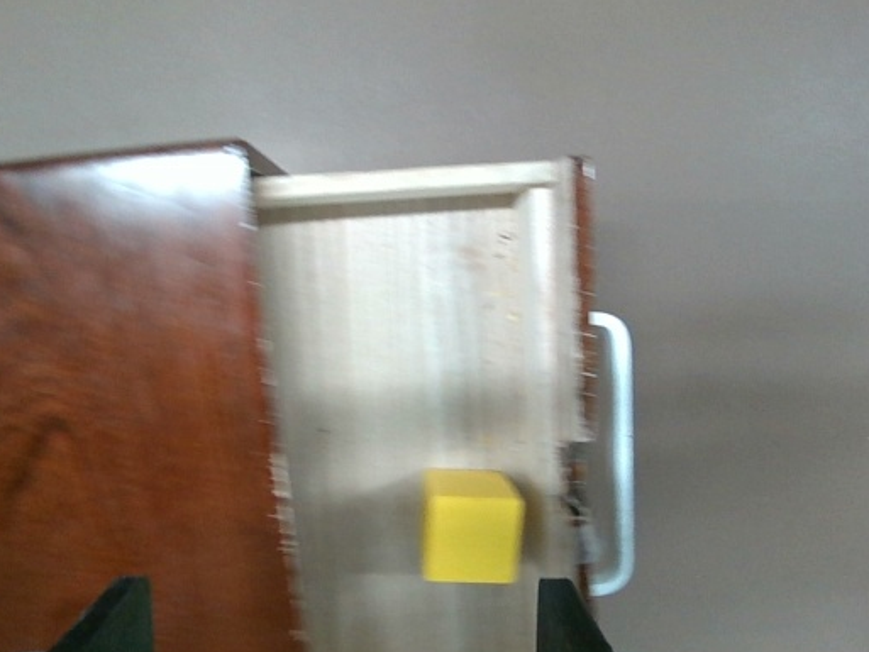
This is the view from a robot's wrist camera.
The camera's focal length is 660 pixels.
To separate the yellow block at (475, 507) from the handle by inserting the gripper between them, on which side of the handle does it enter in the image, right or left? Left
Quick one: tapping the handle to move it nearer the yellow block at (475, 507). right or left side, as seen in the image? Right
